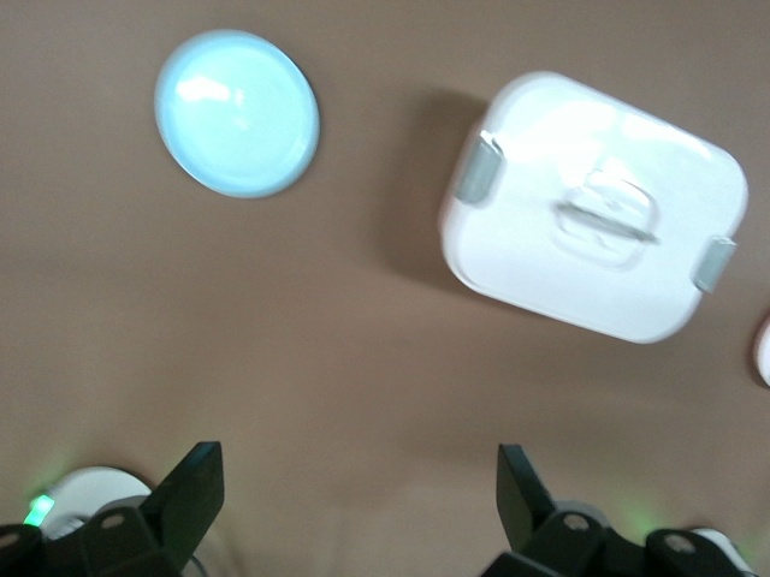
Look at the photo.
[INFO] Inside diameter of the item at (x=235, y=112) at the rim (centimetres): 18
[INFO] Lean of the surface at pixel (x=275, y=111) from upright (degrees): 88
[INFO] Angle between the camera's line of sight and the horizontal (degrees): 73
